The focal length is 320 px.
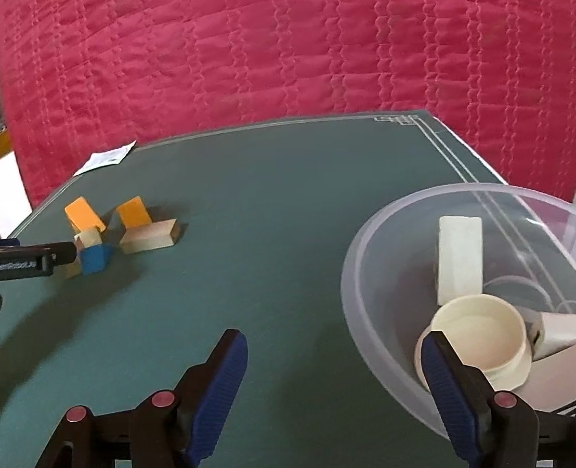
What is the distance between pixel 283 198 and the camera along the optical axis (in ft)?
1.105

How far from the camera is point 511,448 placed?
0.148 feet

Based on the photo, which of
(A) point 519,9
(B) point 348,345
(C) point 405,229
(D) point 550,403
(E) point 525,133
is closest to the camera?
(D) point 550,403

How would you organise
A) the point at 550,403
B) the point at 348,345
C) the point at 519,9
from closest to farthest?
the point at 550,403
the point at 348,345
the point at 519,9

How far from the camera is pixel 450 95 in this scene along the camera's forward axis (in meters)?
0.582

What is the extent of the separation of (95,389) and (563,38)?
99.2 cm

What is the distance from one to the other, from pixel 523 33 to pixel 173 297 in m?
0.812

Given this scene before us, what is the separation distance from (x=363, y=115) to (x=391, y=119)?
0.059 meters

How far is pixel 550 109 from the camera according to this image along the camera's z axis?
540mm

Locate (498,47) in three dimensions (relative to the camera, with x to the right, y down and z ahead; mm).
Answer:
(437, -422, 500)

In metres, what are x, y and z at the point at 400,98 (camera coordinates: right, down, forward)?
(0.228, -0.290, 0.608)

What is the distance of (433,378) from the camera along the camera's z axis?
3.43 inches

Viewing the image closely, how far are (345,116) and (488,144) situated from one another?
1.145 feet

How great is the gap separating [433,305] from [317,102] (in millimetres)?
555

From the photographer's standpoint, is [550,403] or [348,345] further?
[348,345]

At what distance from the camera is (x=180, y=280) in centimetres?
25.1

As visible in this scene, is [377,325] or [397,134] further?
[397,134]

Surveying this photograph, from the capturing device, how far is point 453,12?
48.4cm

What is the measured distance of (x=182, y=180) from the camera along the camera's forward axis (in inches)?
17.04

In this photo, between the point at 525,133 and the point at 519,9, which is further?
the point at 525,133

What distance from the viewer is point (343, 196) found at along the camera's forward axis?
1.052 feet

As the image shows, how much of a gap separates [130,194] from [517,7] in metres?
0.844

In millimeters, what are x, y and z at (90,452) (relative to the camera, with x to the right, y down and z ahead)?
(-51, 51, 54)
